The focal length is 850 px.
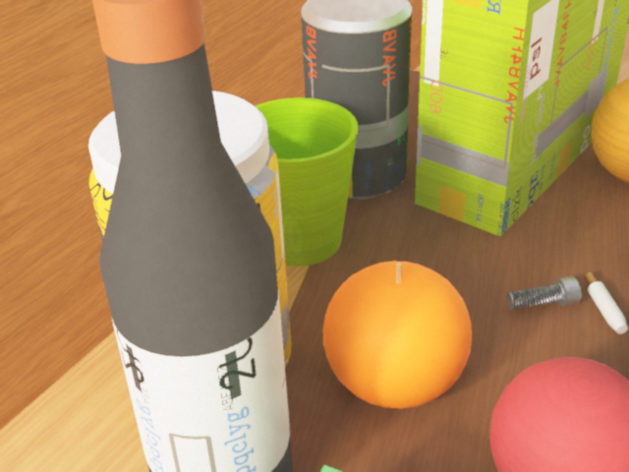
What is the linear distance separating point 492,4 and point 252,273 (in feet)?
0.784

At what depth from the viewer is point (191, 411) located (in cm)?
30.0

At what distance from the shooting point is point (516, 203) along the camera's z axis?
519mm

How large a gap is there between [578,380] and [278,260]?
14.0cm

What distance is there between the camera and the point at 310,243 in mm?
491

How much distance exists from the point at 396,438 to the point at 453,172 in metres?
0.183

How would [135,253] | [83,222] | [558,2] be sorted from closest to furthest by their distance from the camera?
[135,253]
[558,2]
[83,222]

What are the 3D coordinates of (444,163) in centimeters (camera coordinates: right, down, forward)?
(7.9, -4.4, 51.6)

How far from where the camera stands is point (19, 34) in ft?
2.209

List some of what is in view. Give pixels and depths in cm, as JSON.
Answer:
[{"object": "can", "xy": [364, 81], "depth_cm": 50.1}, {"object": "plug", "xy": [605, 304], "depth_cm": 45.5}]

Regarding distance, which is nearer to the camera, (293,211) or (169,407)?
(169,407)

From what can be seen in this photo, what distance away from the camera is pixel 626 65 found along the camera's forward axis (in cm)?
69.7

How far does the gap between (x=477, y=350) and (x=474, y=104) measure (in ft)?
0.457

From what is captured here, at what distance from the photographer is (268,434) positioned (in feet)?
1.065

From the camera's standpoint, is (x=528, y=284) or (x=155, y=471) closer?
(x=155, y=471)

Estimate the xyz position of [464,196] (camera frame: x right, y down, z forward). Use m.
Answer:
(0.091, -0.024, 0.520)

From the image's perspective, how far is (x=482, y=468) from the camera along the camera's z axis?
38.3 centimetres

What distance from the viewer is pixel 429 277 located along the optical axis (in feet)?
1.291
